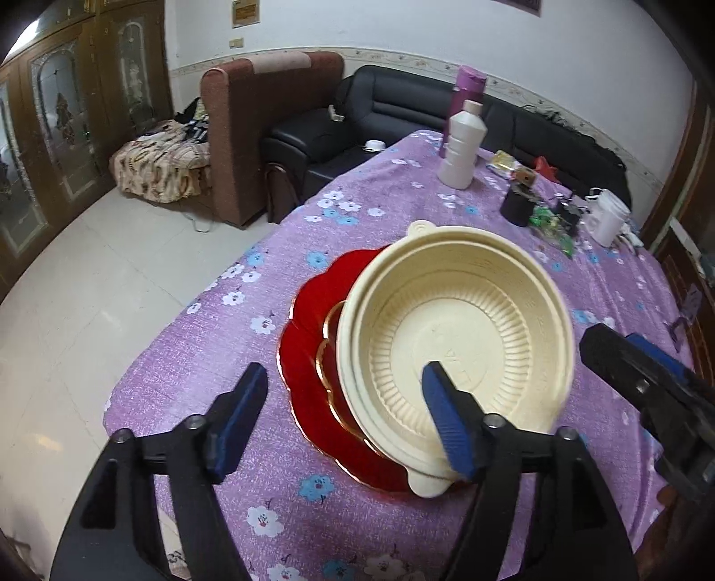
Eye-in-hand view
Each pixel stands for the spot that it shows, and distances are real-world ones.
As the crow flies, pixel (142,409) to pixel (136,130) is 3.200 m.
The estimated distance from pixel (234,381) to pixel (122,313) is 1.368 m.
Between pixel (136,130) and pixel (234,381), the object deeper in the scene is pixel (136,130).
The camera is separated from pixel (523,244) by 0.348 m.
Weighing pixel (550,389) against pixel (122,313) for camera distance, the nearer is pixel (550,389).
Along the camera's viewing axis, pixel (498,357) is 0.168 m out.
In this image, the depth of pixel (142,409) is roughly 0.162 m.
